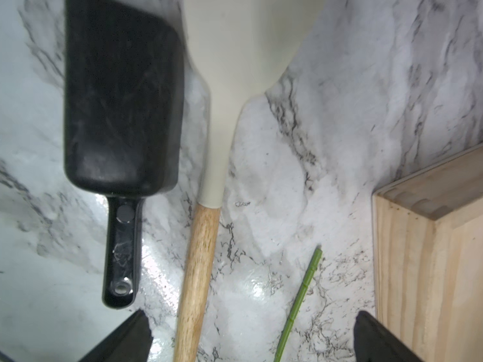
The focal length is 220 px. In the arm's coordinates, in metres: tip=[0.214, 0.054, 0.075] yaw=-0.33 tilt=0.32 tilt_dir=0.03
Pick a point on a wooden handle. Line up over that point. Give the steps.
Wooden handle: at (204, 228)
Spot straight below the gripper: (219, 242)
Error right in the image ~ -0.011 m
Error up in the image ~ 0.020 m
Image right, in the arm's axes = (cos(yaw), sin(yaw)) = (cos(-0.33), sin(-0.33)) = (0.946, -0.324)
Image up, in the arm's axes = (-sin(yaw), cos(yaw)) = (0.324, 0.946)
Move = error right * image right + error up * image up = -0.011 * (0.946, -0.324) + 0.020 * (0.324, 0.946) = (-0.004, 0.022) m
New position = tip + move = (0.214, 0.054) + (-0.004, 0.022) = (0.210, 0.076) m
Distance to move = sqrt((-0.004)**2 + 0.022**2) = 0.022 m
Lined up before the move (within 0.02 m)? 0.022 >= 0.02, so no
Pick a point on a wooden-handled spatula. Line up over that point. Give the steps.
Wooden-handled spatula: at (245, 37)
Spot straight below the gripper: (219, 242)
Error right in the image ~ 0.016 m
Error up in the image ~ 0.112 m
Image right, in the arm's axes = (cos(yaw), sin(yaw)) = (cos(-0.33), sin(-0.33)) = (0.946, -0.324)
Image up, in the arm's axes = (-sin(yaw), cos(yaw)) = (0.324, 0.946)
Move = error right * image right + error up * image up = 0.016 * (0.946, -0.324) + 0.112 * (0.324, 0.946) = (0.051, 0.101) m
New position = tip + move = (0.214, 0.054) + (0.051, 0.101) = (0.265, 0.155) m
Distance to move = sqrt(0.051**2 + 0.101**2) = 0.113 m
Lined up before the move (within 0.02 m)? 0.113 >= 0.02, so no
